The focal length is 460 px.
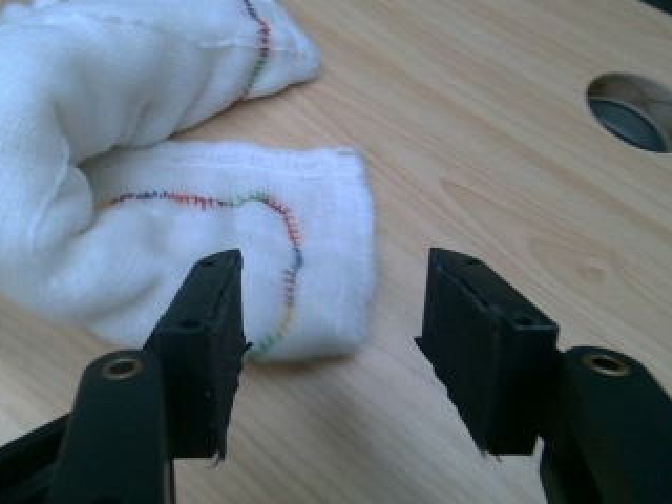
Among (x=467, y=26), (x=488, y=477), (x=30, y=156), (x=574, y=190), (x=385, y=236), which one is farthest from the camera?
(x=467, y=26)

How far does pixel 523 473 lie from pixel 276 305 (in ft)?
0.282

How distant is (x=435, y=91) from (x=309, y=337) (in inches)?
5.10

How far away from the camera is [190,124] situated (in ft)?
0.566

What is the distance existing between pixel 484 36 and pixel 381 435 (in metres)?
0.196

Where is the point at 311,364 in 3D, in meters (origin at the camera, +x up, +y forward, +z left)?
(-0.034, 0.140, 0.008)

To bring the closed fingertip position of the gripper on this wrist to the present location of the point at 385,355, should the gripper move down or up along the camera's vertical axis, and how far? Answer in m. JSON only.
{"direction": "down", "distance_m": 0.026}

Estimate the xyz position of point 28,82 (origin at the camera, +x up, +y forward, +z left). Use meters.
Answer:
(0.045, 0.113, 0.081)

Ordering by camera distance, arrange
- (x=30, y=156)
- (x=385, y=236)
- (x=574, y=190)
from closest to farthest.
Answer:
(x=30, y=156) < (x=385, y=236) < (x=574, y=190)

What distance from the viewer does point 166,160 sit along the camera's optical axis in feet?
0.536

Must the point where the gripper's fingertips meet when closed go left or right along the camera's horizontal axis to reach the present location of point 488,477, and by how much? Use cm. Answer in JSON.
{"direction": "right", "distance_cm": 4.4}

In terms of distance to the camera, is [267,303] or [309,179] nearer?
[267,303]

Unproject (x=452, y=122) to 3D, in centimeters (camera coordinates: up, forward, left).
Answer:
(5.5, 19.9, -4.9)

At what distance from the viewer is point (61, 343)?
0.426 feet

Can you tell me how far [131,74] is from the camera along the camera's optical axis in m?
0.141

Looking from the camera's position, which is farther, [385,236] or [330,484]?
[385,236]

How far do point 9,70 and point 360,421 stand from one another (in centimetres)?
13.6

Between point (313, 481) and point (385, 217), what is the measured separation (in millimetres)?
92

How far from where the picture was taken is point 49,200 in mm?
113

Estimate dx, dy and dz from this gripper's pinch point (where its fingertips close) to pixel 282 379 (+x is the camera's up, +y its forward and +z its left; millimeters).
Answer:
(-32, 24, 15)

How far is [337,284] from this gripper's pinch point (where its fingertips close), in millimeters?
36

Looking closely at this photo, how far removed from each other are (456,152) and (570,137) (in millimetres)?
54

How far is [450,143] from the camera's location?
0.193 m

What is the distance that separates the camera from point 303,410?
133mm

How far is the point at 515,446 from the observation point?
0.243 feet

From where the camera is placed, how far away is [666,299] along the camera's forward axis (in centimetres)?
17.3
